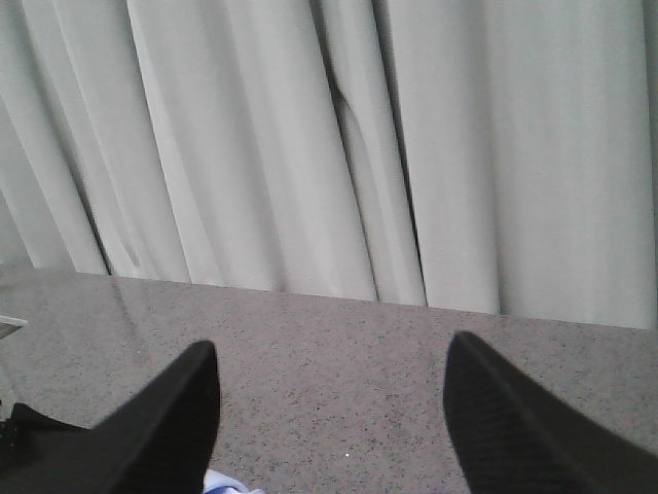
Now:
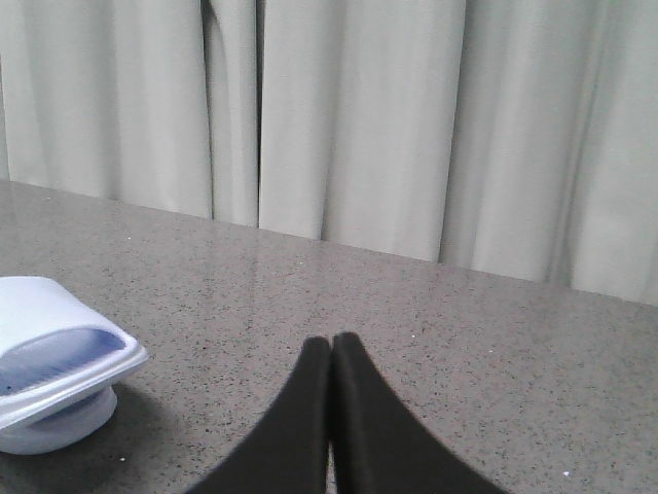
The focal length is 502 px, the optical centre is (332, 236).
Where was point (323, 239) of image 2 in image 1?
[504, 313]
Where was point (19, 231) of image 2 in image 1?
hidden
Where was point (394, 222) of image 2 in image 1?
[591, 287]
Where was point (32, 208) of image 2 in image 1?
[214, 316]
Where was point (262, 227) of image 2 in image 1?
[432, 306]
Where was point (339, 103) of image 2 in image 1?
[497, 161]
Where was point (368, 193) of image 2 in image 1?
[551, 255]
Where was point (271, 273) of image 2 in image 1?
hidden
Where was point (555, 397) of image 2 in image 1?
out of view
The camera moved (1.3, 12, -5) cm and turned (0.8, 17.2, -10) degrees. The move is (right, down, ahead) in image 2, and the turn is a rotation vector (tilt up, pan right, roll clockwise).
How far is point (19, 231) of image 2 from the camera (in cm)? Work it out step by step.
Match in image 1: hidden, so can't triangulate
Depth ~ 65.0 cm
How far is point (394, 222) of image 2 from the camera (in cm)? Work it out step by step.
Match in image 1: (591, 287)
Lens distortion: small
Corrected for the turn = (591, 287) rotated by (-0.8, -17.2, 10) degrees = (411, 317)
Parallax in y = 317 - 222 = 95 px
Pixels from centre = 317 - 236 = 81 px
Depth = (focal length * move down - pixels from centre * move ahead) / parallax = (502 * 12 - 81 * (-5)) / 95 = (6024 - (-405)) / 95 = 6429 / 95 = 67.7 cm
